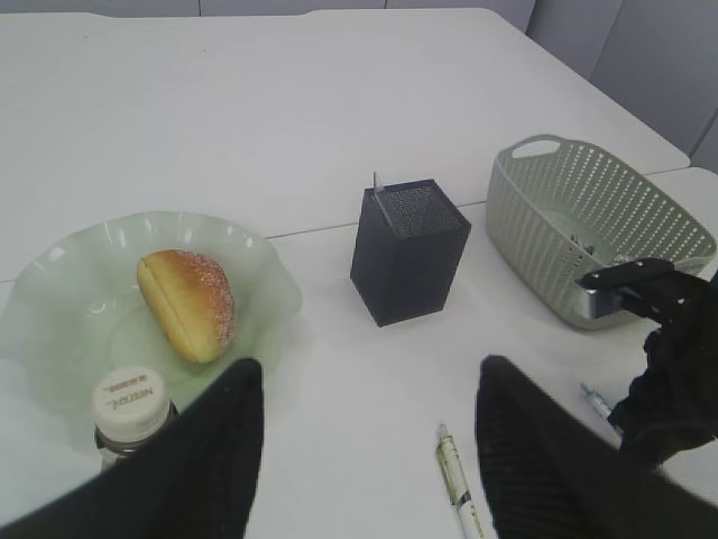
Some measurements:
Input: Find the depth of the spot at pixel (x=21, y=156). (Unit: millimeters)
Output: 628 mm
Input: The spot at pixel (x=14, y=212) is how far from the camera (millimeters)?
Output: 562 mm
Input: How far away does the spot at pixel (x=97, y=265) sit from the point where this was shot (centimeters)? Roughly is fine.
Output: 48 cm
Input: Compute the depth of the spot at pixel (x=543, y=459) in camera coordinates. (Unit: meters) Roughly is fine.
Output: 0.08 m
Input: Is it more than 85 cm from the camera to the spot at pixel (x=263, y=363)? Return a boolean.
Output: false
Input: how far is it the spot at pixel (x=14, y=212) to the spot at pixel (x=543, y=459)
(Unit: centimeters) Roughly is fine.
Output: 61 cm
